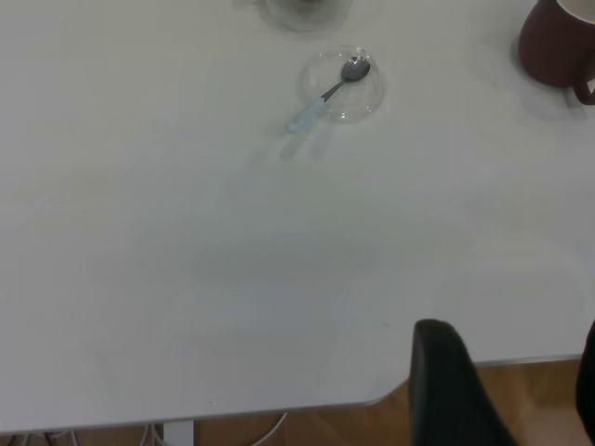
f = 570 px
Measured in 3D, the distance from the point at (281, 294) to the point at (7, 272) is 22.7 centimetres.
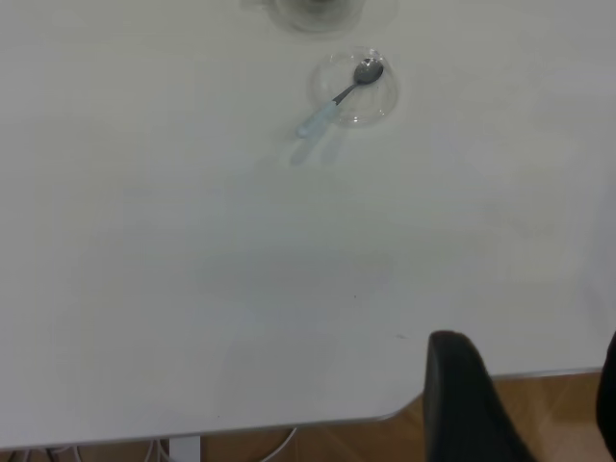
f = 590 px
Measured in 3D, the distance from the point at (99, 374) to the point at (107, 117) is 23.9 centimetres.
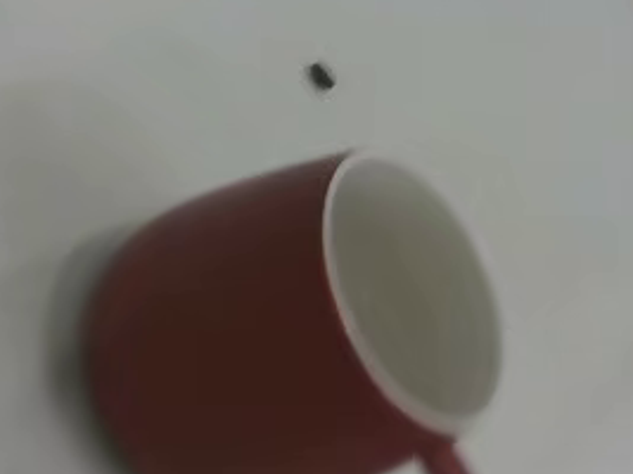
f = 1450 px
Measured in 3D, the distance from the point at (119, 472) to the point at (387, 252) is 9.2 centimetres.
